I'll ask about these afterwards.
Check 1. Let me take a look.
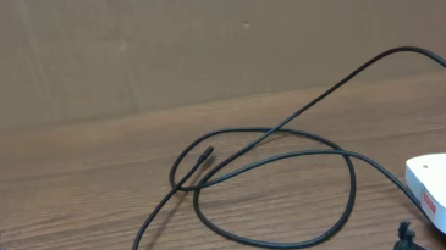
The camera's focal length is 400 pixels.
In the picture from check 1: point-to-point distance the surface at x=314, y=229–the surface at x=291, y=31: 338 millimetres
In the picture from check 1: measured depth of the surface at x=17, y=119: 665 millimetres
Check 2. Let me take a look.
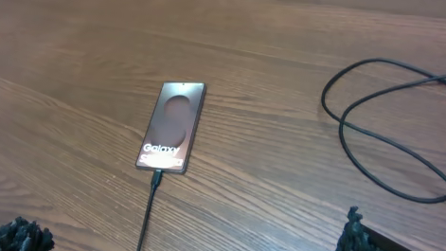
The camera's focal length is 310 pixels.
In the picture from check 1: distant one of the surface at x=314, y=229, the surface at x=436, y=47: the surface at x=436, y=47
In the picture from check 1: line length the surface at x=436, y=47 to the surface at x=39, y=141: 626 millimetres
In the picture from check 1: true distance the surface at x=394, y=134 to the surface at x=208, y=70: 287 millimetres
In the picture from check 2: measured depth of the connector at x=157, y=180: 431 millimetres
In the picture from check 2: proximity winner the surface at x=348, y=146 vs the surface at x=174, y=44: the surface at x=348, y=146
